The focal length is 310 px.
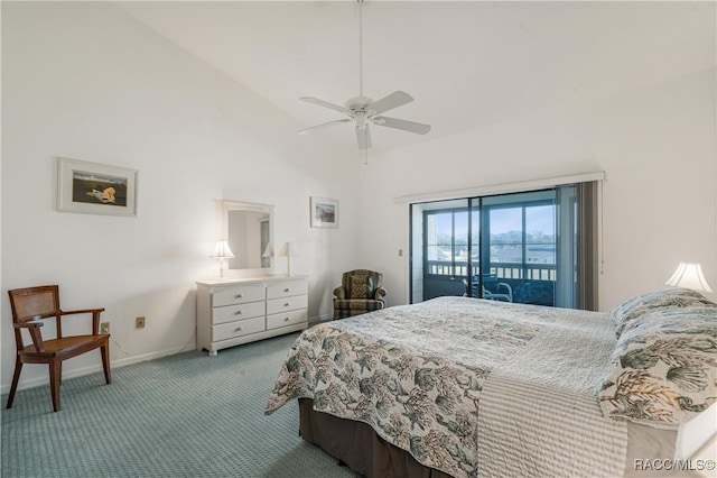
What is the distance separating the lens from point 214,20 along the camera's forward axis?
3.22 meters

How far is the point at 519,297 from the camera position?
423cm

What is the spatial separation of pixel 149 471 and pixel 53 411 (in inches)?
49.3

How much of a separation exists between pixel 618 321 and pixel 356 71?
10.7 ft

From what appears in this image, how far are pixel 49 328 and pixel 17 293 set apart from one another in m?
0.47

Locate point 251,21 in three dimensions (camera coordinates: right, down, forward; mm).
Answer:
(-1078, -2183, 3148)

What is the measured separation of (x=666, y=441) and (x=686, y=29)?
10.9 ft

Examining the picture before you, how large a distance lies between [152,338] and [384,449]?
306 centimetres

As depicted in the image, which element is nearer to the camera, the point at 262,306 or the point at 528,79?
the point at 528,79

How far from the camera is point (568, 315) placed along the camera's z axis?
239 centimetres

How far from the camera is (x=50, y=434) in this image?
2033 mm

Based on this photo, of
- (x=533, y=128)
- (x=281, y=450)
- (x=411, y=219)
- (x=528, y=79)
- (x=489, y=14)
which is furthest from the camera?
(x=411, y=219)

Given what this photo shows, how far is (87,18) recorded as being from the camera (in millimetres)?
3051

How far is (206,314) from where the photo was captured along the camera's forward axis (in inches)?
140

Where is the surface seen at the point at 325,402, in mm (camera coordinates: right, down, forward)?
(-182, 900, 1726)

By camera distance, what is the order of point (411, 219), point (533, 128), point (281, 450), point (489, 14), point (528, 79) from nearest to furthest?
point (281, 450) < point (489, 14) < point (528, 79) < point (533, 128) < point (411, 219)

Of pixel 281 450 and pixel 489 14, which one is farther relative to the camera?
pixel 489 14

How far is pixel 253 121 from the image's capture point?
4324 mm

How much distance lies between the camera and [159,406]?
2.40 meters

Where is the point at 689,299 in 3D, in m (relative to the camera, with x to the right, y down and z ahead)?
(1.77, 0.32, 1.68)

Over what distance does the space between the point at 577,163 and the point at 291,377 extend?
3.78 meters

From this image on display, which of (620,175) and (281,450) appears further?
(620,175)

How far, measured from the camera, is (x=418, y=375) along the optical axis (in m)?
1.42
